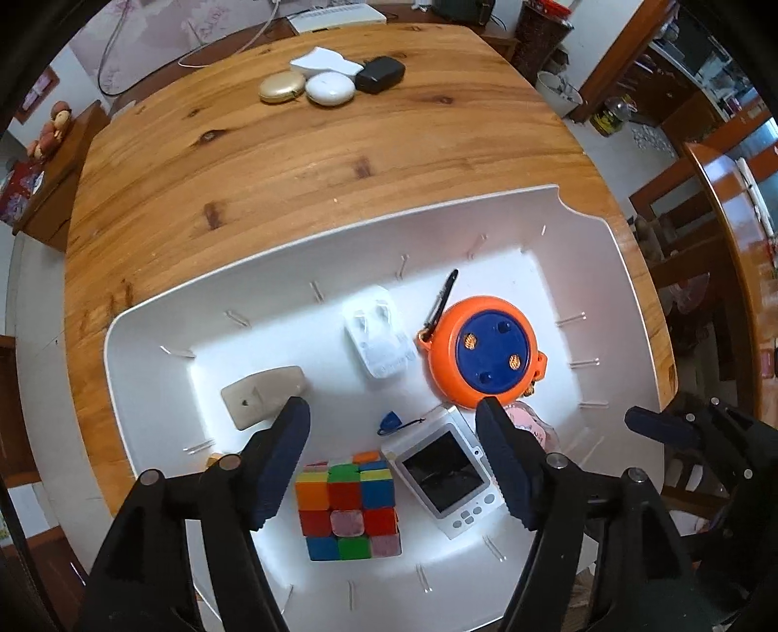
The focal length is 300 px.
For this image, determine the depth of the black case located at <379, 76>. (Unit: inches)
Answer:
About 9.1 in
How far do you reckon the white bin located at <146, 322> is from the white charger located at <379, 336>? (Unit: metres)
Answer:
About 0.153 m
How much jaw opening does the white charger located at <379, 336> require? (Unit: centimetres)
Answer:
About 3.7 cm
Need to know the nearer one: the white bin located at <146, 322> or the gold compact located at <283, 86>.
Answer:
The white bin
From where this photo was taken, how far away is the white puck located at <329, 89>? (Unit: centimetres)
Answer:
About 22.3 cm
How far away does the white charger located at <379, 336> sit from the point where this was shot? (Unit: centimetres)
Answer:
About 20.8 cm
